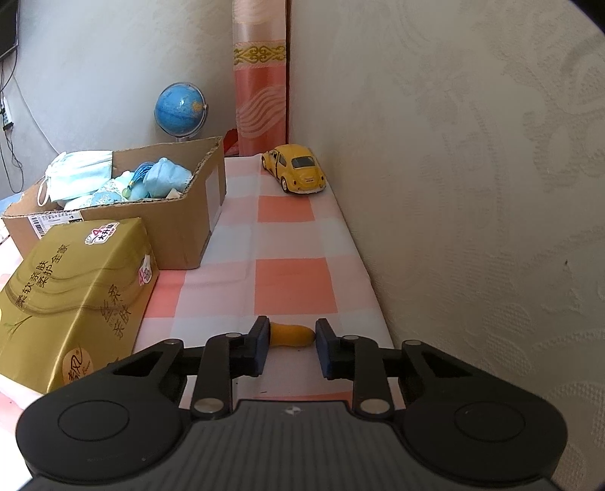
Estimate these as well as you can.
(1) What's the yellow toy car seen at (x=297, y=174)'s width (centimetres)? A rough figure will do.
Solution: About 5 cm, judging by the image.
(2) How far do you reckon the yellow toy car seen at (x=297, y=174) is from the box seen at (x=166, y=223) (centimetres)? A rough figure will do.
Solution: Somewhere around 17 cm.
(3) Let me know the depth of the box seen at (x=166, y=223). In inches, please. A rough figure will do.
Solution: Roughly 7 in.
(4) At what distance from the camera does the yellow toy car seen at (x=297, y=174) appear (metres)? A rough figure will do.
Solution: 0.30 m, roughly.
